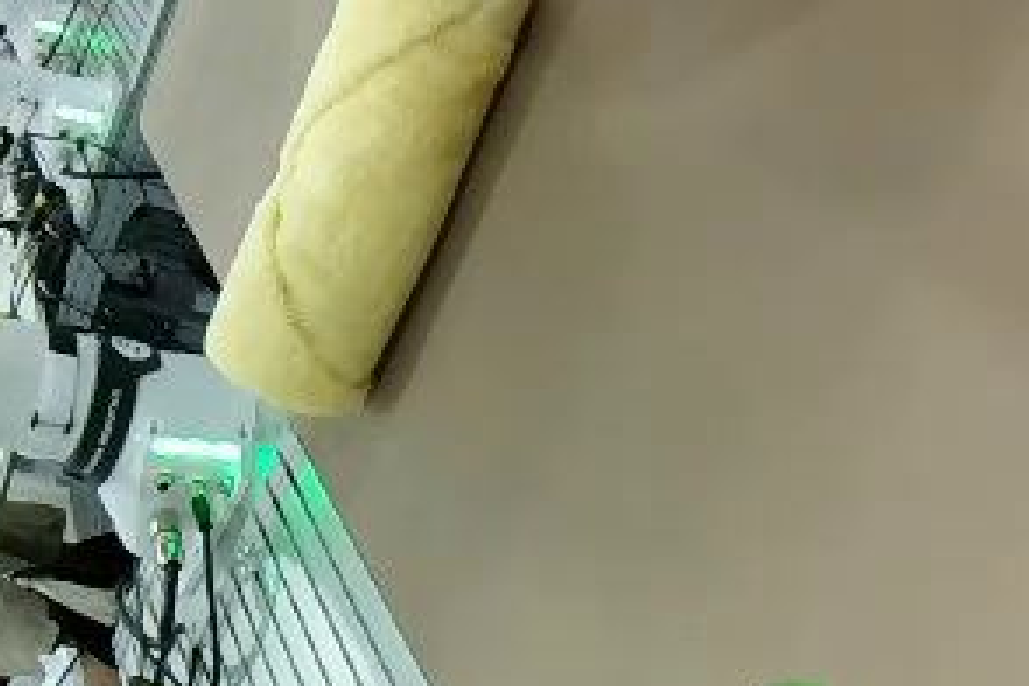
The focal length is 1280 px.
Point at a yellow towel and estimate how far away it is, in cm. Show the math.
Pixel: (358, 162)
Edges: (291, 128), (457, 194)
Apparent size = sqrt((457 - 291)^2 + (194 - 128)^2) = 179 px
True size: about 7.7 cm
Distance from the camera = focal length * true size / apparent size = 1280 * 7.7 / 179 = 55.1 cm
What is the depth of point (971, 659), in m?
0.274
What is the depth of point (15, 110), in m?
2.032
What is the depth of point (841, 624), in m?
0.312
